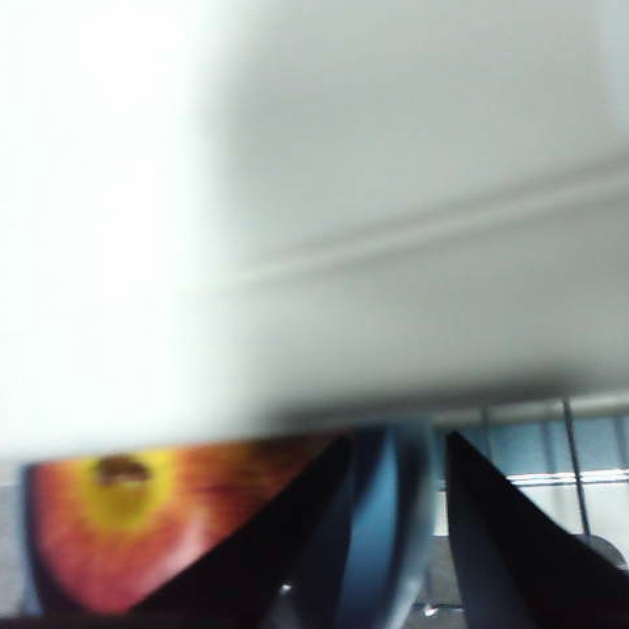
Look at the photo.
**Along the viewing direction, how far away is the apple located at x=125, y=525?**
About 13.4 cm

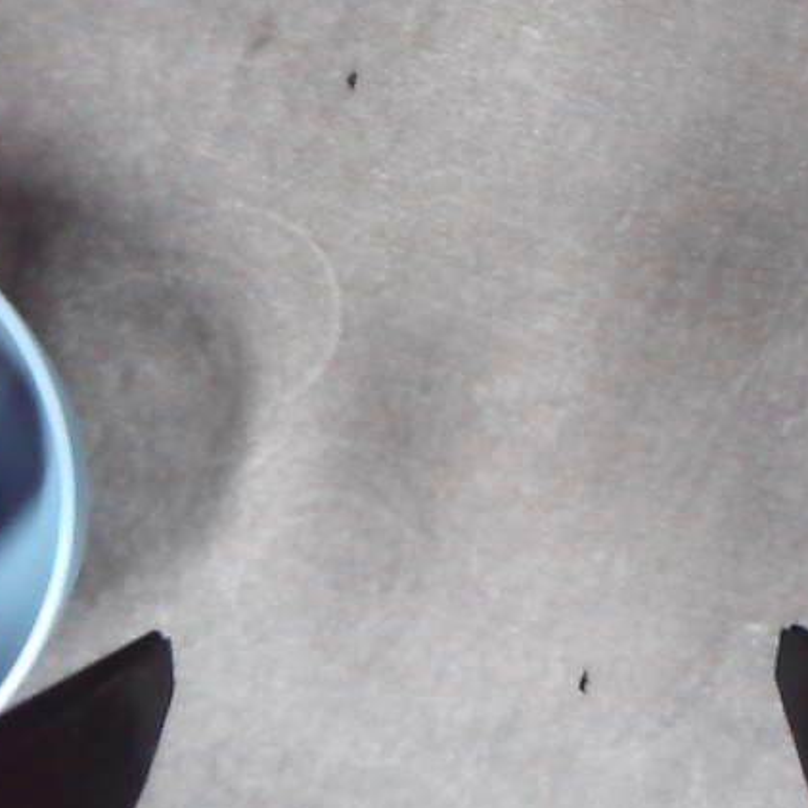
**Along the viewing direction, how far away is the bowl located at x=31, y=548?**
About 19.6 cm

